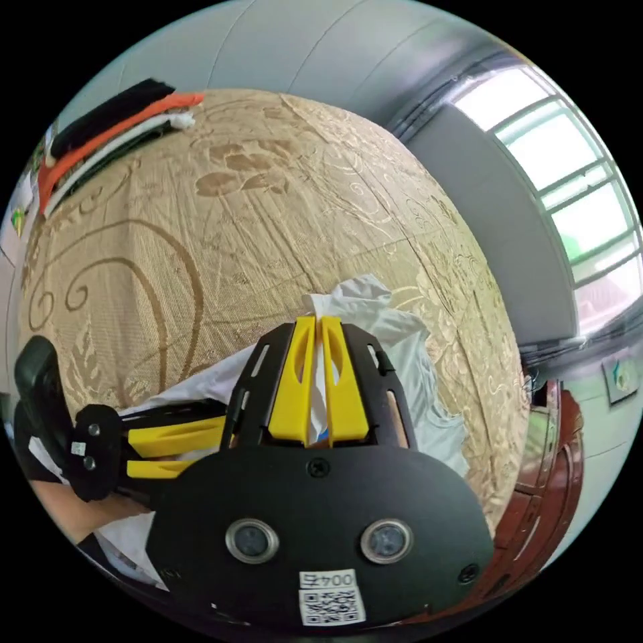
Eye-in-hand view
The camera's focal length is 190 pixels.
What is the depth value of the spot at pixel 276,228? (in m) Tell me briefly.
In camera coordinates, the spot at pixel 276,228 has a depth of 0.252 meters.

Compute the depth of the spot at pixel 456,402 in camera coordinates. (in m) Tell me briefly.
The camera is separated from the spot at pixel 456,402 by 0.367 meters.

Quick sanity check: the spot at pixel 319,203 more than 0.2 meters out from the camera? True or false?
True.

